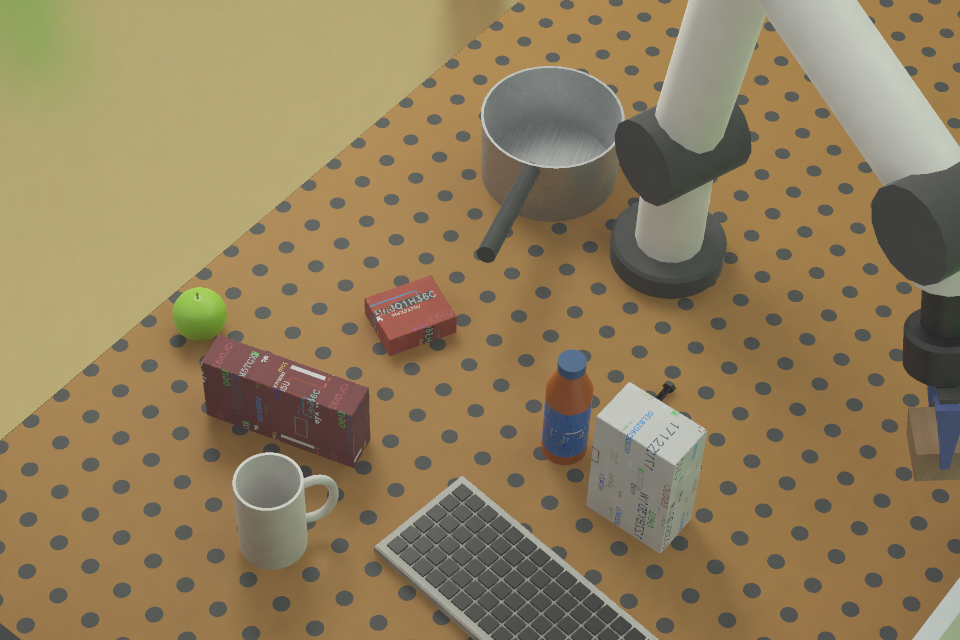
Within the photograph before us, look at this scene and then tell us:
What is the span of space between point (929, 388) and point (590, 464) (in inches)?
14.71

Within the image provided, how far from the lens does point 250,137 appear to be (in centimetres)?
360.0

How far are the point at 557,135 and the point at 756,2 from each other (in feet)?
1.820

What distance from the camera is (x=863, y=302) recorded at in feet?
7.895

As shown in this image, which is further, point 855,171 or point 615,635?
point 855,171

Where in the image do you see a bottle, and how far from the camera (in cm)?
(567, 410), 217.3 cm

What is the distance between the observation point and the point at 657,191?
2273mm

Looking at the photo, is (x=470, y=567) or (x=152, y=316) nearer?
(x=470, y=567)

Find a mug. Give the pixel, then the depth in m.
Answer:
(280, 525), 2.096 m

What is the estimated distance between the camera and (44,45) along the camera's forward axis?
3.733 meters

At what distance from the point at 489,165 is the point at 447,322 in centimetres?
22.7

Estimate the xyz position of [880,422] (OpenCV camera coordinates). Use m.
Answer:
(0.443, 0.113, 2.297)

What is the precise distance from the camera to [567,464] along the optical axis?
2248mm

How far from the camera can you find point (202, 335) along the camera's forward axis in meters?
2.315

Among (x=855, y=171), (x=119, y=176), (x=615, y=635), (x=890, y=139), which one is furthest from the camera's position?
(x=119, y=176)

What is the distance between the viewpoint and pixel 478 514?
2185 millimetres

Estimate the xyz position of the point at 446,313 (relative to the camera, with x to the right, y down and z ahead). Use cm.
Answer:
(-3.8, -0.7, 234.2)

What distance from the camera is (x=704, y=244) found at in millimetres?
2410

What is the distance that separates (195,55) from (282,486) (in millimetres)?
1727
